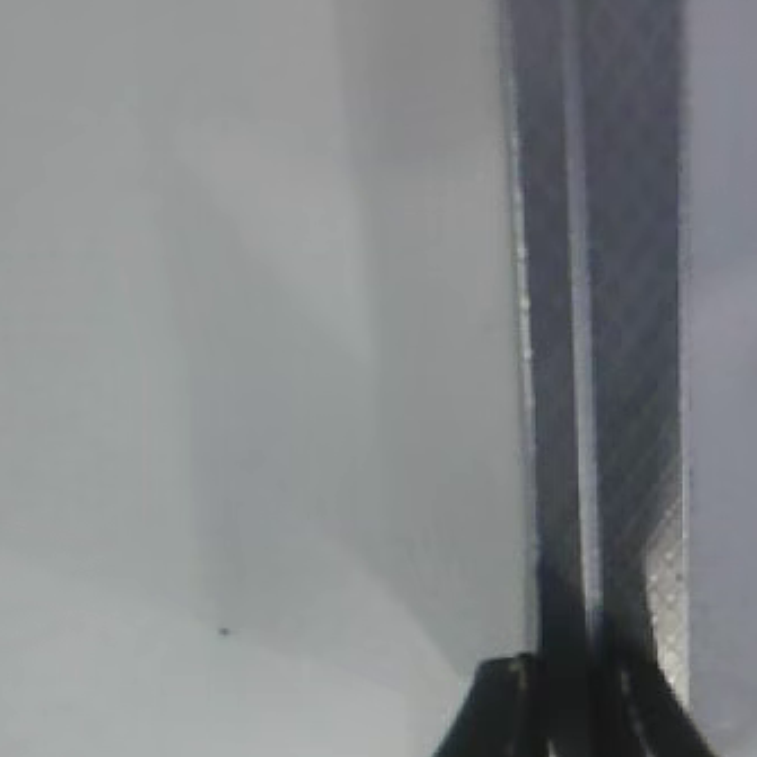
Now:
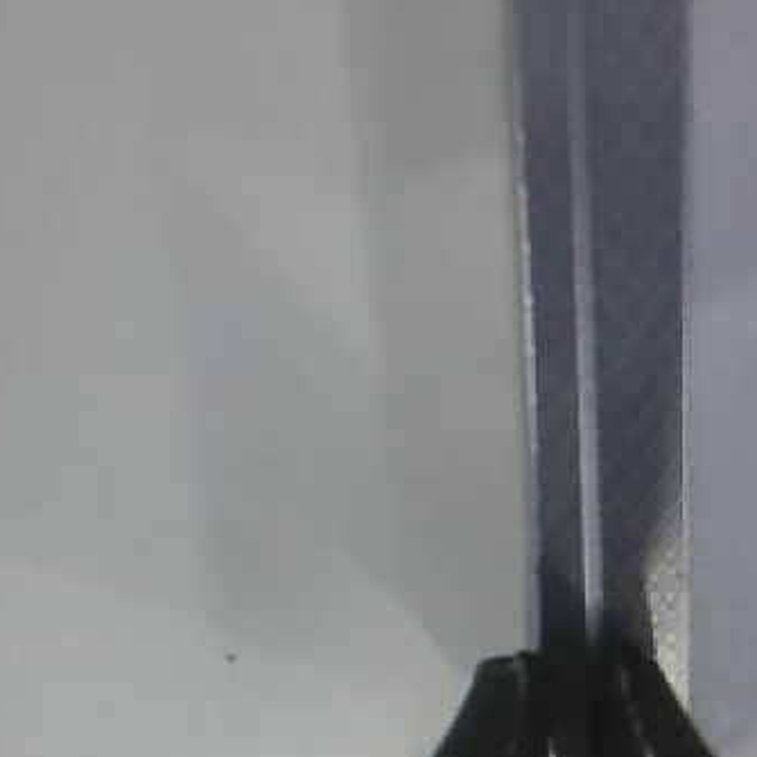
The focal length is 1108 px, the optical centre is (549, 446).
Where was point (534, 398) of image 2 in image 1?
[531, 394]
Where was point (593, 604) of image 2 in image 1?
[592, 606]
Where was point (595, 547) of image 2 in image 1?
[592, 544]
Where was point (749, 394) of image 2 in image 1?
[748, 388]
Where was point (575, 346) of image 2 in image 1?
[572, 341]
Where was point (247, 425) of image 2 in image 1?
[241, 420]
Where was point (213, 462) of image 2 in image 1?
[207, 457]
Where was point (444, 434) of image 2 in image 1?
[440, 429]
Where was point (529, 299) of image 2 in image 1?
[526, 293]
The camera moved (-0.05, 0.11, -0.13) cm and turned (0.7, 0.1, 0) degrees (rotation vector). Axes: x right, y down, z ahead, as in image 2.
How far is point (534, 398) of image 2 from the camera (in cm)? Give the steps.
In image 1: (531, 394)
Lens distortion: small
Without the rotation = (531, 394) rotated by (-0.7, -0.1, 0) degrees = (529, 408)
Parallax in y = 408 − 398 = 10 px
Pixels from centre = 408 − 446 = -38 px
Depth = (focal length × move down − pixels from centre × move ahead) ÷ parallax = (1108 × 0.11 − (-38) × (-0.13)) ÷ 10 = (121.88 − 4.94) ÷ 10 = 116.94 ÷ 10 = 11.7 cm
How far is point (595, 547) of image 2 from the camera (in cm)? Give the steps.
In image 1: (592, 544)
Lens distortion: small
Without the rotation = (592, 544) rotated by (-0.7, -0.1, 0) degrees = (590, 558)
Parallax in y = 558 − 547 = 11 px
Pixels from centre = 558 − 446 = 112 px
Depth = (focal length × move down − pixels from centre × move ahead) ÷ parallax = (1108 × 0.11 − 112 × (-0.13)) ÷ 11 = (121.88 − (-14.56)) ÷ 11 = 136.44 ÷ 11 = 12.4 cm
